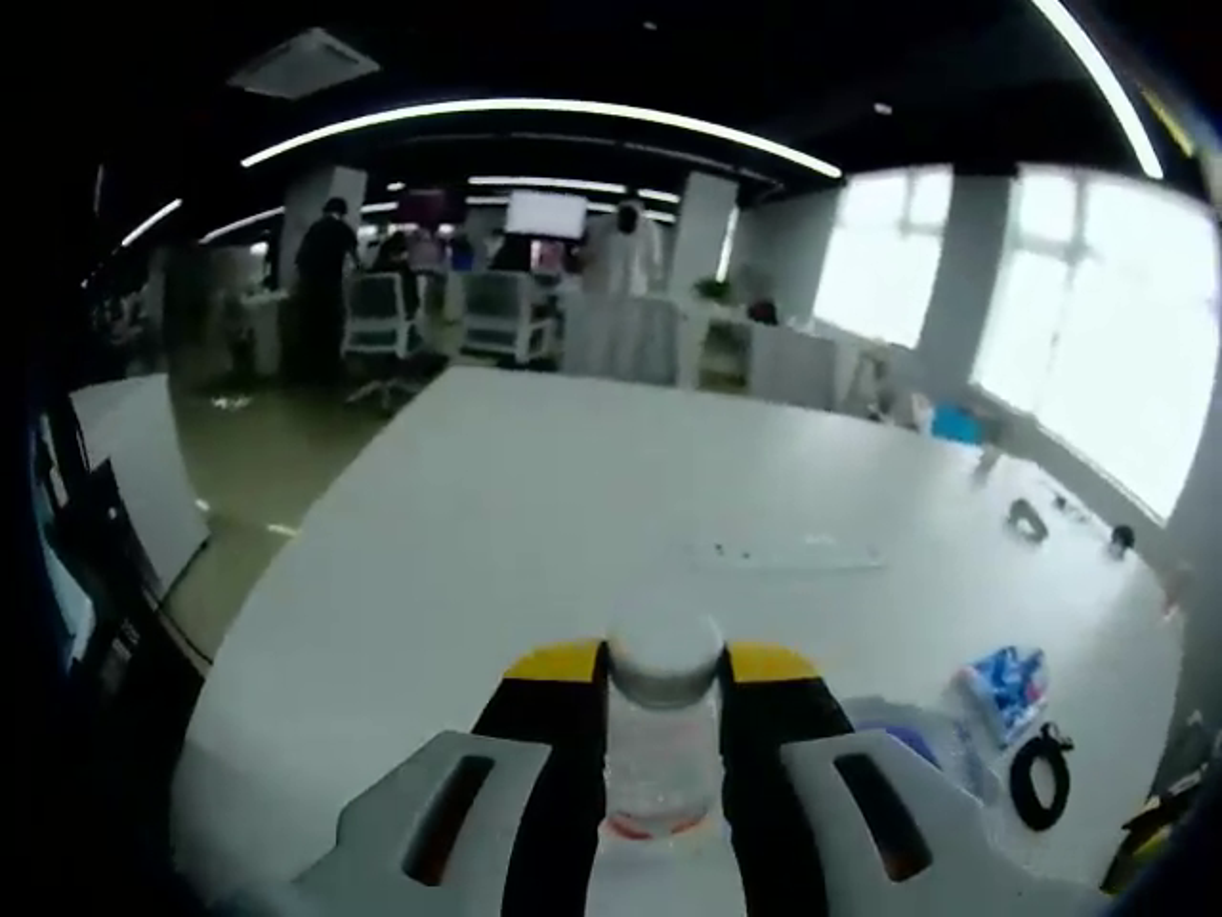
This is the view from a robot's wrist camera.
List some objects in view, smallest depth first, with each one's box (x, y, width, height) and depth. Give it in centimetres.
white office chair: [561, 296, 117, 90]; 142.5 cm
white office chair: [747, 325, 89, 86]; 148.8 cm
white office chair: [342, 273, 78, 136]; 194.4 cm
white office chair: [447, 271, 109, 92]; 215.8 cm
monitor screen: [395, 189, 65, 38]; 231.9 cm
monitor screen: [506, 191, 80, 48]; 252.6 cm
monitor screen: [531, 241, 34, 34]; 278.3 cm
green potted plant: [693, 277, 40, 29]; 325.4 cm

